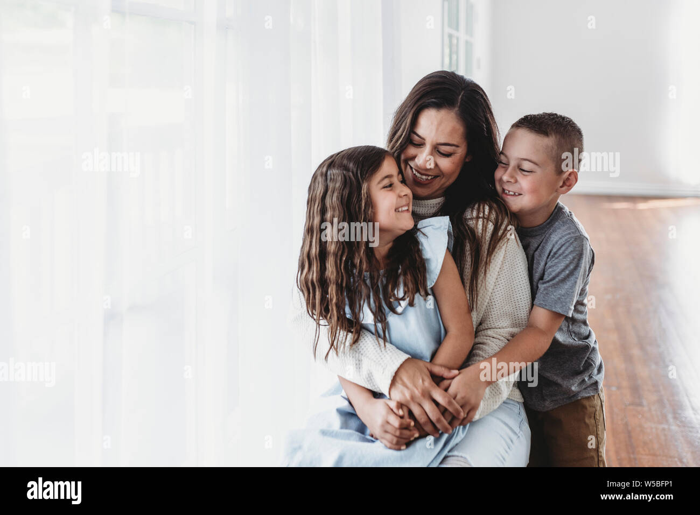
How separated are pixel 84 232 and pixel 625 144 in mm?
6273

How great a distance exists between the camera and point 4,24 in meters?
0.84

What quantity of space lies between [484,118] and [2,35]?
861 millimetres

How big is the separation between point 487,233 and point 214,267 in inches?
22.4

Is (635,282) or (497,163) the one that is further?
(635,282)

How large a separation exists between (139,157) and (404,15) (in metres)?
1.74

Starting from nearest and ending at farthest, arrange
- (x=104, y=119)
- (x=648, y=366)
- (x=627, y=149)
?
(x=104, y=119) → (x=648, y=366) → (x=627, y=149)

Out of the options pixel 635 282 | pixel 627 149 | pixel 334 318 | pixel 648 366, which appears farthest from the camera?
pixel 627 149

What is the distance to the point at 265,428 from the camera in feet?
5.00

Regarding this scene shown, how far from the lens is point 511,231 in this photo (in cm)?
123

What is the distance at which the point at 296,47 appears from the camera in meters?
1.53

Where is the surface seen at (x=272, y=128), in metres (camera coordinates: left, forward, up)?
(0.18, 1.41, 0.29)

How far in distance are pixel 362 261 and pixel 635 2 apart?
6085 mm

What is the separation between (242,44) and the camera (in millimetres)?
1316

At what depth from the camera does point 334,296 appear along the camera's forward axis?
1142 mm

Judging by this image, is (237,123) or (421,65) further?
(421,65)

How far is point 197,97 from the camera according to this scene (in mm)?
1223

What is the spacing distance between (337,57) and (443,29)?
7.04ft

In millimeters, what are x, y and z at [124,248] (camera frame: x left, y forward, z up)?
(365, 1013, 15)

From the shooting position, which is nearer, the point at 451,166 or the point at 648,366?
the point at 451,166

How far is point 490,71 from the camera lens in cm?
658

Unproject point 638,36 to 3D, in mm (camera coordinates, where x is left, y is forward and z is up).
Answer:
(-2783, 6043, 2131)

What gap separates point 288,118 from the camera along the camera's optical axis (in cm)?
146
